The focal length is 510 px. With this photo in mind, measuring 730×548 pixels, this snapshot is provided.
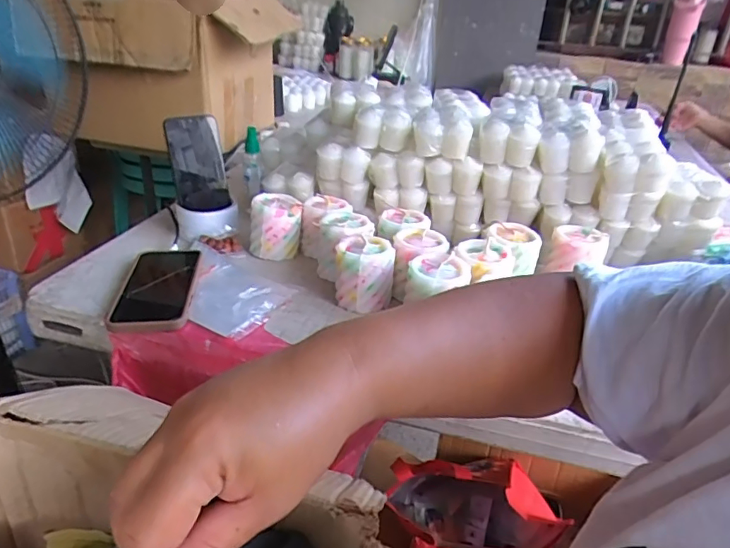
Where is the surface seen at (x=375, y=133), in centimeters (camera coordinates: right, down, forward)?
(1.4, -18.9, 69.3)

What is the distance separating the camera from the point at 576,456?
0.473 metres

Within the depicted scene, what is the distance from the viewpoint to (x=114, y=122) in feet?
3.645

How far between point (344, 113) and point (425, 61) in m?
1.311

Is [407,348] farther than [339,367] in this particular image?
Yes

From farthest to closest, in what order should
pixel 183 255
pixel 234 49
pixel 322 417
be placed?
pixel 234 49
pixel 183 255
pixel 322 417

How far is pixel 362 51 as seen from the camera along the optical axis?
1977 mm

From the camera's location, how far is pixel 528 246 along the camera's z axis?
2.103 ft

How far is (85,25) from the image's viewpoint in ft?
3.134

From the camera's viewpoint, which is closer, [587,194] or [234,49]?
[587,194]

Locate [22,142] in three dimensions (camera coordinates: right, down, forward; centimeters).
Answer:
(-92.5, -35.6, 138.8)

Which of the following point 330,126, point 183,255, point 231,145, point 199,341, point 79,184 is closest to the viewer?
point 199,341

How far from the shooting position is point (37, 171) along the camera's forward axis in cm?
146.4

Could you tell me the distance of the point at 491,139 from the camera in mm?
660

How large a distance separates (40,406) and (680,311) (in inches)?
17.16

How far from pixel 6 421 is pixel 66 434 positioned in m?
0.049

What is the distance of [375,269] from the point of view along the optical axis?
573 millimetres

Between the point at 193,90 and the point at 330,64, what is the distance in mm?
1192

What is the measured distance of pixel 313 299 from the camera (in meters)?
0.597

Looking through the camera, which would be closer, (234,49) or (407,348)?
(407,348)

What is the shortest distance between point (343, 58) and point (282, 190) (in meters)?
1.449

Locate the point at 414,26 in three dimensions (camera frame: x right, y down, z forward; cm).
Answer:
(17.4, -86.5, 179.2)

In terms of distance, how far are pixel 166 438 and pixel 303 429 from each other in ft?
0.177
